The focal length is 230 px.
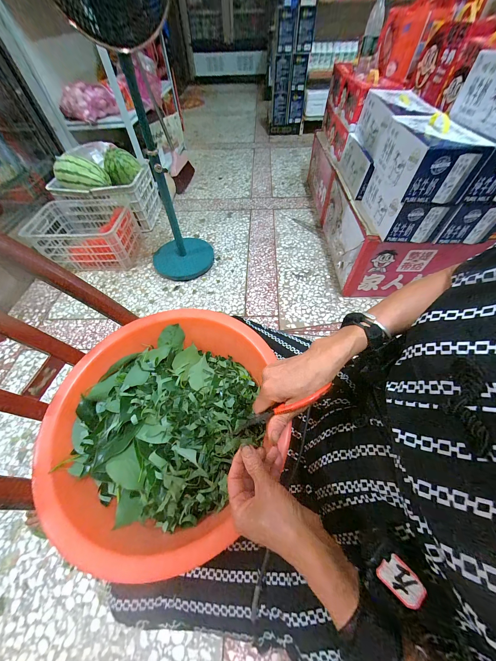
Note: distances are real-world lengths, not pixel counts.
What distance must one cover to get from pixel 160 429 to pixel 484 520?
377mm

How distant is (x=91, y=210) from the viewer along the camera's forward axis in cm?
131.1

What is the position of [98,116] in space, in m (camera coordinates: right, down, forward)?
(-0.846, -1.205, 1.273)

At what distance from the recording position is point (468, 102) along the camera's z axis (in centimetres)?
70.1

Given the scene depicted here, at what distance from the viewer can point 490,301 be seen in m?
0.175

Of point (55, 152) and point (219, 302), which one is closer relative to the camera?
point (219, 302)

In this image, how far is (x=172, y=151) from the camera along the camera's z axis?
1667 mm

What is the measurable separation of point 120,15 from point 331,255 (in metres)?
1.098

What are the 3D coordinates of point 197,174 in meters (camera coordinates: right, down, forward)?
(-0.413, -1.285, 1.855)

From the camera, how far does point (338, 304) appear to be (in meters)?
1.058

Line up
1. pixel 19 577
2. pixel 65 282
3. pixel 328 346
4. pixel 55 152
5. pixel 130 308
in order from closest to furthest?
pixel 328 346 → pixel 65 282 → pixel 19 577 → pixel 130 308 → pixel 55 152

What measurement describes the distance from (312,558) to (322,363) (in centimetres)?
17.5

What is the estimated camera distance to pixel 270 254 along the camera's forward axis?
1277 mm

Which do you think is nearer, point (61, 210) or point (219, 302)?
point (219, 302)

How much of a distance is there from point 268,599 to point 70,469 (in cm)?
32.7

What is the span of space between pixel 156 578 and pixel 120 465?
5.93 inches

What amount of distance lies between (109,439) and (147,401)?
0.076 meters

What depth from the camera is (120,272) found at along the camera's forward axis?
122.3cm

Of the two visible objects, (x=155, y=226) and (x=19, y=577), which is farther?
(x=155, y=226)

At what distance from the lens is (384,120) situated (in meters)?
0.838

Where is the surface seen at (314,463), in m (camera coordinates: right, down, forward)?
(0.097, 0.193, 0.328)

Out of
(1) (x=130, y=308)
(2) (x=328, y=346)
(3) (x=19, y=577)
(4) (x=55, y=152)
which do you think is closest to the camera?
(2) (x=328, y=346)

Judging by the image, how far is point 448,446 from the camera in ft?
0.553
